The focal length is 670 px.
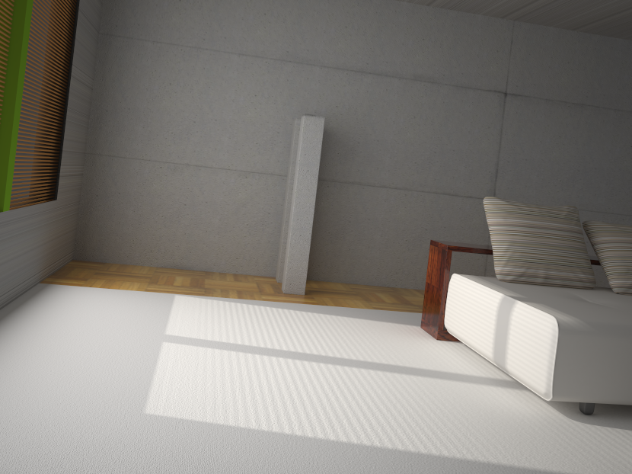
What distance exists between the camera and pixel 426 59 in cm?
730

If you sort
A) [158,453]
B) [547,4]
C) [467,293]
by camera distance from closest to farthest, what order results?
1. [158,453]
2. [467,293]
3. [547,4]

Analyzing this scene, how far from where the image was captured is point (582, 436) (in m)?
3.34

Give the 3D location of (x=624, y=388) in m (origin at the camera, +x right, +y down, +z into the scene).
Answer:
(1.64, 0.80, 3.60)

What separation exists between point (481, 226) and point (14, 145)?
5.02 metres

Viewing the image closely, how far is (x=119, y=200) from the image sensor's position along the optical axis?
6.96 m

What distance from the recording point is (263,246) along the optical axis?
23.8ft

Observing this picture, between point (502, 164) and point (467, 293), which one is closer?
point (467, 293)

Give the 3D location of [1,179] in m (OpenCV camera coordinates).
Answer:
(-1.98, -0.37, 4.31)

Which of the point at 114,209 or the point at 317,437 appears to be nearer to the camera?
the point at 317,437

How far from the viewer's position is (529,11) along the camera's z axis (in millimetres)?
6963

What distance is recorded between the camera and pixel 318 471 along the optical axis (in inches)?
104

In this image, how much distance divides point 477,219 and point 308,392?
4.55 meters

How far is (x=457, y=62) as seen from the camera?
7.36 meters

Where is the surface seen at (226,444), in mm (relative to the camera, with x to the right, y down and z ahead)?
(-357, 828, 2792)

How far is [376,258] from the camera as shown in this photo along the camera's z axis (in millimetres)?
7446

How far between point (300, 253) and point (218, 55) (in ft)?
7.60

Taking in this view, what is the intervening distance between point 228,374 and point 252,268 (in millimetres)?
3562

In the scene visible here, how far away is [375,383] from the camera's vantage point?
3836 millimetres

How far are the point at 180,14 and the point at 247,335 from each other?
384 centimetres

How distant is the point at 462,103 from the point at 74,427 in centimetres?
576

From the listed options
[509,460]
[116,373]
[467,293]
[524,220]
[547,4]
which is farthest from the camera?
[547,4]

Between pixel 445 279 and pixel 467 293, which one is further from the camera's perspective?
pixel 445 279
